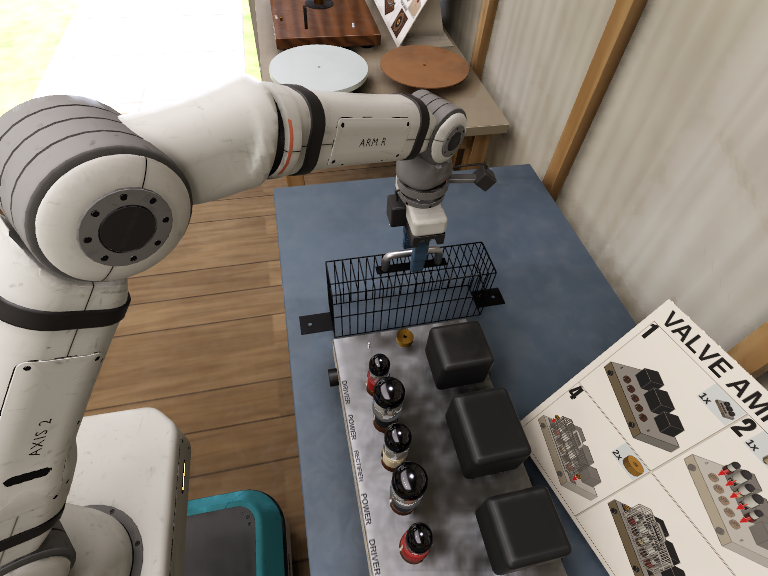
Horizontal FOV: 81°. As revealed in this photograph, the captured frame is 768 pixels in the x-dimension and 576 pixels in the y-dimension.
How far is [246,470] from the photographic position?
4.489ft

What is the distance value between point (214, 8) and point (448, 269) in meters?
3.601

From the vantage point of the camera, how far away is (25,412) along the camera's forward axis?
12.58 inches

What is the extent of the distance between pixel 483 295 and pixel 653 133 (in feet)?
1.385

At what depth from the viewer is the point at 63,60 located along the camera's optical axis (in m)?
2.840

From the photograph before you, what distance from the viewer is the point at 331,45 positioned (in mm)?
1410

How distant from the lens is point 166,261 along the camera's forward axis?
1863 millimetres

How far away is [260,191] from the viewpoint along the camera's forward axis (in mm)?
2163

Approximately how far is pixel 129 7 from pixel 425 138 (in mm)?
4002

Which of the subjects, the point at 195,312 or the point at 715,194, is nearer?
the point at 715,194

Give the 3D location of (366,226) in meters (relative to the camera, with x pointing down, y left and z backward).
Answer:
(-0.134, 0.038, -0.976)

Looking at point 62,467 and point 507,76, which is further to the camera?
point 507,76

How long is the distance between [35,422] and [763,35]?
0.924 meters

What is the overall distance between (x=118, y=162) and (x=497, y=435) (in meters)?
0.499

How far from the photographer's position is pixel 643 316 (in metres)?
0.885

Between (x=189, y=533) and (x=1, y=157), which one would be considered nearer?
(x=1, y=157)

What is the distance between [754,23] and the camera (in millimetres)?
608

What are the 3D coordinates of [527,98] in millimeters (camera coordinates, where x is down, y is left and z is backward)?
(-507, -384, -1193)

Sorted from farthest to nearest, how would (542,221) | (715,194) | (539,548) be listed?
(542,221) > (715,194) > (539,548)

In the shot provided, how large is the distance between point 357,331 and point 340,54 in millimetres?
942

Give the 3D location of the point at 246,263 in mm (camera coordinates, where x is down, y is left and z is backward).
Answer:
(-103, 579, -1878)

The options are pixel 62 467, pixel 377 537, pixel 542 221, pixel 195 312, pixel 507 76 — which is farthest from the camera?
pixel 195 312

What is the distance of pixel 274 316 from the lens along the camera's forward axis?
1.721 m
